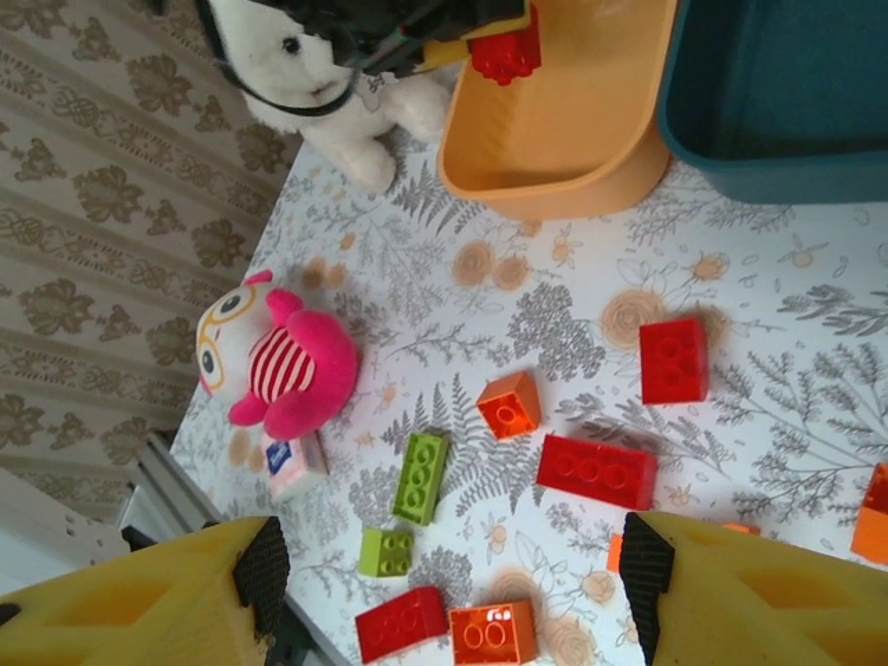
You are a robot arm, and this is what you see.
Say which is more distant from the camera: the dark teal tub @ (772, 104) or the lime green brick @ (383, 547). The lime green brick
Give your best guess for how wide the lime green brick @ (383, 547) is. 0.036 m
What's the distance from my viewpoint to the orange tub @ (562, 142)? 0.419 m
